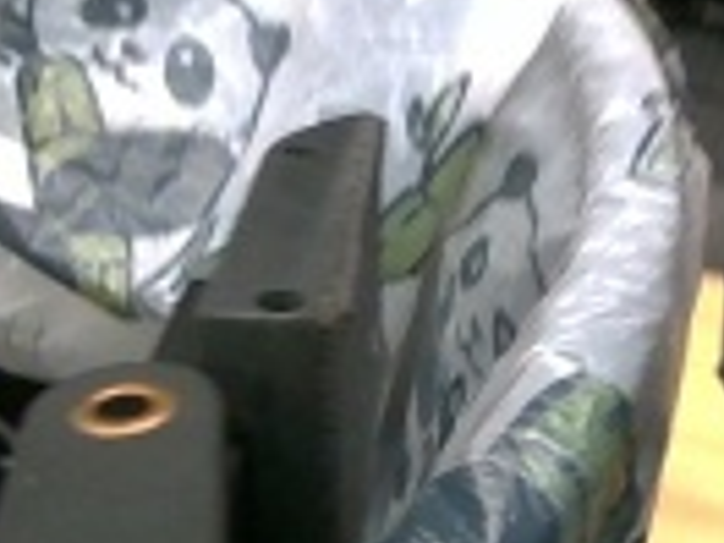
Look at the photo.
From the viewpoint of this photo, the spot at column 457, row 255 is 0.174 m away.
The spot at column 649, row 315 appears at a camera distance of 0.094 m.
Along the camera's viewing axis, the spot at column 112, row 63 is 0.201 m out.
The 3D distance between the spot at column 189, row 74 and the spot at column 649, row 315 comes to 0.123 m.
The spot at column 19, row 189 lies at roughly 0.199 m from the camera.
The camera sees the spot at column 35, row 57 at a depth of 0.204 m.
